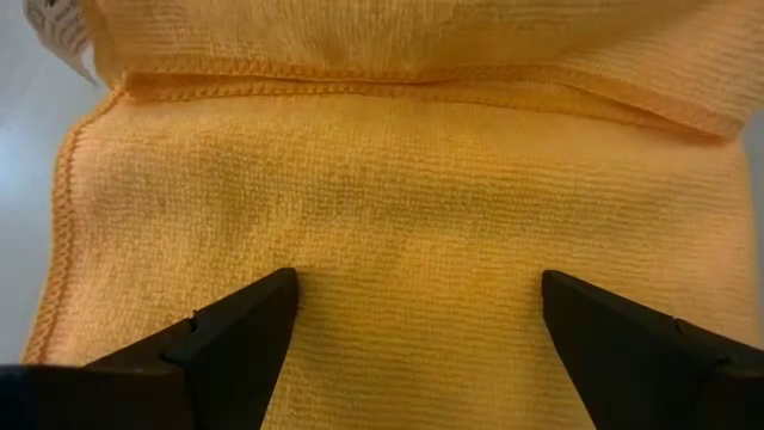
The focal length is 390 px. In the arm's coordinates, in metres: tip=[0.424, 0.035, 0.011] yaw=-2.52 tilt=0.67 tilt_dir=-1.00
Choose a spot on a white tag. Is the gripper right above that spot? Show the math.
White tag: pixel (56, 41)
Where the gripper would land: (421, 286)
Error right in the picture ≈ -0.097 m
Error up in the picture ≈ 0.060 m
Picture right, in the arm's axes = (cos(yaw), sin(yaw)) = (cos(-2.52), sin(-2.52)) = (-0.813, -0.582)
Picture up, in the arm's axes = (-sin(yaw), cos(yaw)) = (0.582, -0.813)
Move = error right × picture right + error up × picture up = -0.097 × (-0.813, -0.582) + 0.060 × (0.582, -0.813) = (0.114, 0.008) m
Target = tip + move = (0.424, 0.035) + (0.114, 0.008) = (0.538, 0.043) m
Length of the move = √(0.114² + 0.008²) = 0.114 m
Lined up (within 0.02 m)? 0.114 ≥ 0.02, so no
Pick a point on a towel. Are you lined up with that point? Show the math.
Towel: pixel (420, 148)
Where the gripper would land: (421, 286)
Error right in the picture ≈ -0.001 m
Error up in the picture ≈ 0.034 m
Picture right, in the arm's axes = (cos(yaw), sin(yaw)) = (cos(-2.52), sin(-2.52)) = (-0.813, -0.582)
Picture up, in the arm's axes = (-sin(yaw), cos(yaw)) = (0.582, -0.813)
Move = error right × picture right + error up × picture up = -0.001 × (-0.813, -0.582) + 0.034 × (0.582, -0.813) = (0.021, -0.027) m
Target = tip + move = (0.424, 0.035) + (0.021, -0.027) = (0.445, 0.008) m
Length of the move = √(0.021² + (-0.027)²) = 0.034 m
Lined up (within 0.02 m)? 0.034 ≥ 0.02, so no
